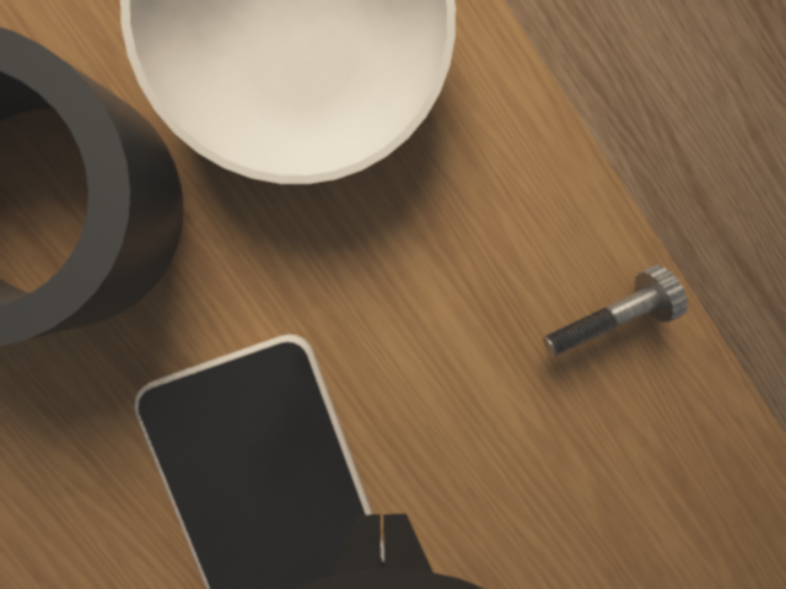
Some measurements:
Input: What lateral and vertical jog brings the TCP onto the line toward the bowl seen at [291, 77] (m)? Reply in plain English.
Output: For a straight-on approach to the bowl seen at [291, 77], shift the end effector 0.036 m to the left and 0.141 m up.
Input: What lateral and vertical jog brings the TCP onto the line toward the roll of tape seen at [118, 201] (m)? Reply in plain English.
Output: For a straight-on approach to the roll of tape seen at [118, 201], shift the end effector 0.083 m to the left and 0.087 m up.
Input: What lateral and vertical jog brings the TCP onto the line toward the bolt seen at [650, 297] (m)? Reply in plain English.
Output: For a straight-on approach to the bolt seen at [650, 297], shift the end effector 0.112 m to the right and 0.052 m up.
Input: What lateral and vertical jog brings the TCP onto the line toward the point at [20, 179] (m)? Reply in plain English.
Output: For a straight-on approach to the point at [20, 179], shift the end effector 0.145 m to the left and 0.100 m up.
Input: What lateral and vertical jog brings the TCP onto the line toward the point at [577, 351] (m)? Reply in plain English.
Output: For a straight-on approach to the point at [577, 351], shift the end effector 0.088 m to the right and 0.026 m up.
Input: I need to line up with the phone seen at [256, 465]. How far sideways (m)? Reply in plain English.
Output: The TCP must translate sideways to align with the phone seen at [256, 465], by 0.052 m to the left.
Input: Q: lateral offset of the point at [97, 488] from the end effector's fingertips. Measure in m. Reply in plain English.
Output: With respect to the gripper tips, the lateral displacement of the point at [97, 488] is 0.121 m to the left.
